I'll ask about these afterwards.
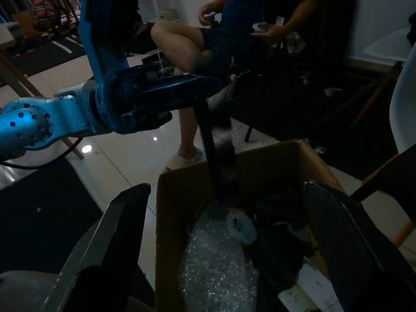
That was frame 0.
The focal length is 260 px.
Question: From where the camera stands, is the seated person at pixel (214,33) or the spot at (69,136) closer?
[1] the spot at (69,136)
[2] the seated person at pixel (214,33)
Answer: [1]

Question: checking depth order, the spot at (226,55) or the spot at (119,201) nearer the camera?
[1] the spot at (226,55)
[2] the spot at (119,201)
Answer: [2]

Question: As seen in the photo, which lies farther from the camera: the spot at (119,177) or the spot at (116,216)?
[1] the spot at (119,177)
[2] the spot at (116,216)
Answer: [1]

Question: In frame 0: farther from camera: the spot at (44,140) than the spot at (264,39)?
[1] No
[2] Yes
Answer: [1]

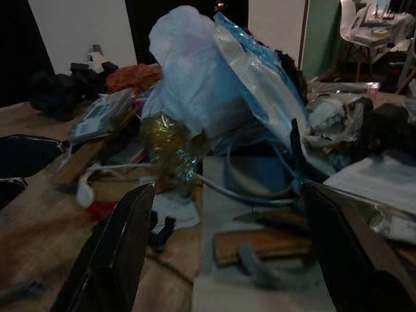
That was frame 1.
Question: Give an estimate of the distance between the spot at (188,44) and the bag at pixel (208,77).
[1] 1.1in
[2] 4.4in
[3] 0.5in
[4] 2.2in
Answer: [4]

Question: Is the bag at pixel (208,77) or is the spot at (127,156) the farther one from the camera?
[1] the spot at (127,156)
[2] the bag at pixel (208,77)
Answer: [1]

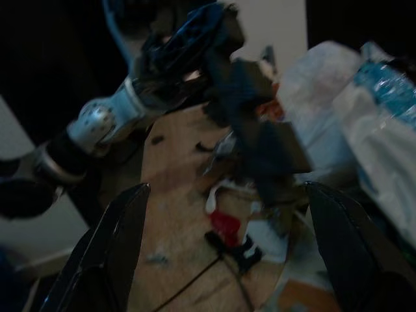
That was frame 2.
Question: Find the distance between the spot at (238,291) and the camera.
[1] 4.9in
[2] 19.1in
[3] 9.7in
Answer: [3]

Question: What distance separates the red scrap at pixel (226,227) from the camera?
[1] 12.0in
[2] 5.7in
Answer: [1]

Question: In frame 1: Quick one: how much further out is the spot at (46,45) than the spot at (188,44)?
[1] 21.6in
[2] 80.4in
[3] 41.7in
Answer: [1]

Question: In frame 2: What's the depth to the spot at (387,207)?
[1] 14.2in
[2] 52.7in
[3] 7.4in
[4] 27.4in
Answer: [3]

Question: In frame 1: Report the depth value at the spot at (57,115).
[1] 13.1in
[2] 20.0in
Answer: [2]

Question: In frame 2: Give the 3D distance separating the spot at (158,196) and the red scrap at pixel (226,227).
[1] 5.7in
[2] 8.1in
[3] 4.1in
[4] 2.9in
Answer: [1]

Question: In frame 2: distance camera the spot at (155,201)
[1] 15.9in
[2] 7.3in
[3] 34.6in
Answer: [1]

